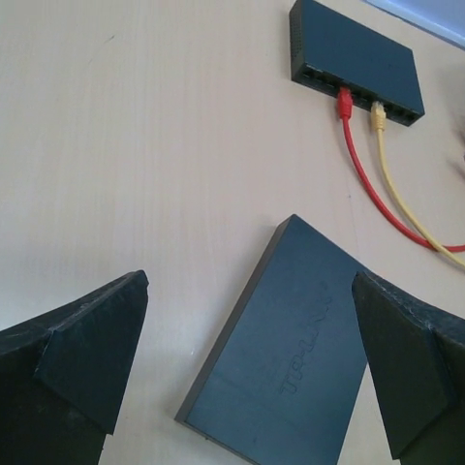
Estimate how far the black TP-LINK switch seen at [336, 53] sits to the left or right of the gripper tips.

Right by 7.9 centimeters

In the direction the fingers point, how far is the black TP-LINK switch seen at [336, 53] ahead of the jaws?

30.0 centimeters

